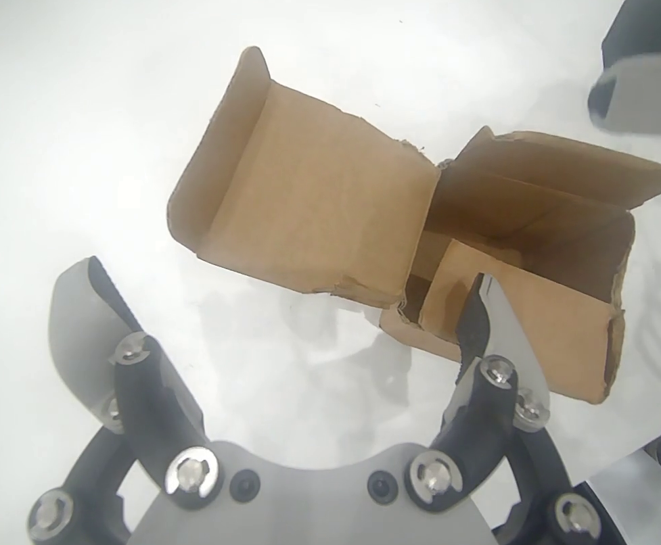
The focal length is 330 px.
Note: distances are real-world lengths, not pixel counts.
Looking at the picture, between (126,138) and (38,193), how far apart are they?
0.086 m

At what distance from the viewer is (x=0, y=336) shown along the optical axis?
221 millimetres

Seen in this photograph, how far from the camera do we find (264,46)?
25.0 cm

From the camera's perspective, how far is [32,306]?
22.4cm

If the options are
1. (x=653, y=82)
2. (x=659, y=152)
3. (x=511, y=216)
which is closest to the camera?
(x=653, y=82)

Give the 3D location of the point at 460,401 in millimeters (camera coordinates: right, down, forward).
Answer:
(32, 32, 81)

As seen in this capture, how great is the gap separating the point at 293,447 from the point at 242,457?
0.152 metres

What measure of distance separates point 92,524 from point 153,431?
23 mm

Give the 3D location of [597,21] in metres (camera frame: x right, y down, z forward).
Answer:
(0.210, -0.196, 0.235)

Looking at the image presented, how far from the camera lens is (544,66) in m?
0.231

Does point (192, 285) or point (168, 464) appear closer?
point (168, 464)

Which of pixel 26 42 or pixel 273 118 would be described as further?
pixel 26 42

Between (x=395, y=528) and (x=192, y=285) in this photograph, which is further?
(x=192, y=285)

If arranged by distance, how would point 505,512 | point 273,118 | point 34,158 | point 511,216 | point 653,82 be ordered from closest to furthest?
point 653,82, point 273,118, point 511,216, point 505,512, point 34,158

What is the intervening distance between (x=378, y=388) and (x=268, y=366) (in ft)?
0.229

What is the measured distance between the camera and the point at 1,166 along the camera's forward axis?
24.8 cm

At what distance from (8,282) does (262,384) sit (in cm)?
21.8

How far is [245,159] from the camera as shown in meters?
0.118

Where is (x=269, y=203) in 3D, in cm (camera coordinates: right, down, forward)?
(-2.2, -2.5, 11.7)

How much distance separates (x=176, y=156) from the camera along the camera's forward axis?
238 mm

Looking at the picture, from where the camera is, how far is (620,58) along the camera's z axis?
16.1cm

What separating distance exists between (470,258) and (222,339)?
0.157 m

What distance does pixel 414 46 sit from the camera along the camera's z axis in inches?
9.47
